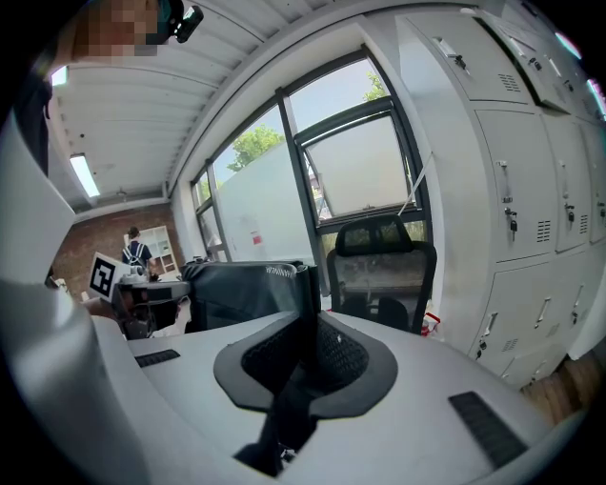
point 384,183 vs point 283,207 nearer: point 384,183
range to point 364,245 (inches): 25.4
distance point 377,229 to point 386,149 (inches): 32.6
